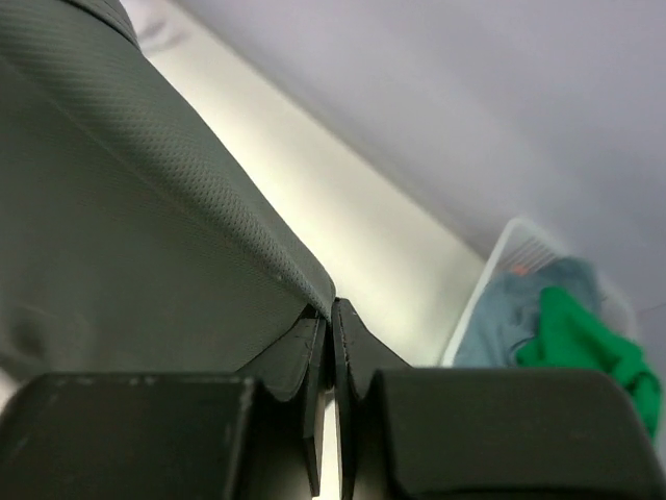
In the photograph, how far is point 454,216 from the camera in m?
0.757

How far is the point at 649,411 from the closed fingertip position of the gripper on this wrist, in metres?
0.421

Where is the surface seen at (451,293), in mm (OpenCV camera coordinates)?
(204, 75, 686)

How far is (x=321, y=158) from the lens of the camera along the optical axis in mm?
726

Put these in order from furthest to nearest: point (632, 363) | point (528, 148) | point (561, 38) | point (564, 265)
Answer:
point (564, 265) → point (528, 148) → point (561, 38) → point (632, 363)

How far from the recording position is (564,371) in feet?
0.106

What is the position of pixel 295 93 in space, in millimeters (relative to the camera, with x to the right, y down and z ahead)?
(-65, -293, 774)

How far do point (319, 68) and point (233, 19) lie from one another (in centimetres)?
20.1

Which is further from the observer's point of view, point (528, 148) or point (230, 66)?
point (230, 66)

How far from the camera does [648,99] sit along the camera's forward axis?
0.491 metres

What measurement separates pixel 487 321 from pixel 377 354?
1.608 feet

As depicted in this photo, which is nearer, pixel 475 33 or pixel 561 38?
pixel 561 38

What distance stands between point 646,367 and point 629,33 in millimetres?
371

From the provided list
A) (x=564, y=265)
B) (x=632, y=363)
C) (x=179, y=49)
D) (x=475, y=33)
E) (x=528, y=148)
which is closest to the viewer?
(x=632, y=363)

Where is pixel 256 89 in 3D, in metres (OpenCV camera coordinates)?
(-0.134, -0.293, 0.752)

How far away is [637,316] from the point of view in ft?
2.175

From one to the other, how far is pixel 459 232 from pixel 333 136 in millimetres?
293

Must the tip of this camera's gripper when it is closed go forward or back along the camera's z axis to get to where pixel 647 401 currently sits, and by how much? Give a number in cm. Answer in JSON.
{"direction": "forward", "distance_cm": 24.8}

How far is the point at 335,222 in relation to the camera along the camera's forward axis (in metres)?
0.672

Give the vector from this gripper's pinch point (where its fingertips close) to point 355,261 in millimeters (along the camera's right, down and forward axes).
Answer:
(41, 0, 499)

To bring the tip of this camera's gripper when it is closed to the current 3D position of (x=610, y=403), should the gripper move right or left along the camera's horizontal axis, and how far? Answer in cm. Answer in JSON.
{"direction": "right", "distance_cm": 2.1}

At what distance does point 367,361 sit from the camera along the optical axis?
0.085 metres

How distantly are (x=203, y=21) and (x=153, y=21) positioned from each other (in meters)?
0.112

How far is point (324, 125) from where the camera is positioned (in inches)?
30.27

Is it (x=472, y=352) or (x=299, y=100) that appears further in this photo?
(x=299, y=100)

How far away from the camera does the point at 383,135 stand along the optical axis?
0.740 metres

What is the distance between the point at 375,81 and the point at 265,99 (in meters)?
0.203
